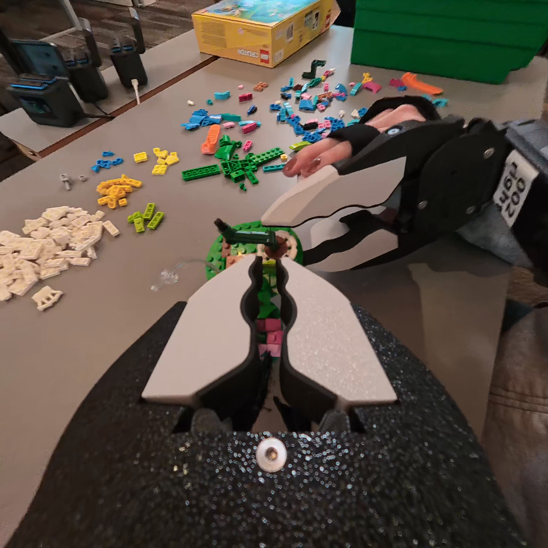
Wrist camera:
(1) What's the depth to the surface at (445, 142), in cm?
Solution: 15.0 centimeters
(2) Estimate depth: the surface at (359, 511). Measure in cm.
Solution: 4.2 centimeters
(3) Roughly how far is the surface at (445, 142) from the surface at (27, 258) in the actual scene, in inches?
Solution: 14.5 inches
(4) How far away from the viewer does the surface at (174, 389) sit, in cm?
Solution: 6.4 centimeters
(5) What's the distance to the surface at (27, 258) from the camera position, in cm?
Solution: 25.3 centimeters
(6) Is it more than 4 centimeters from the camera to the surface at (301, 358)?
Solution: yes
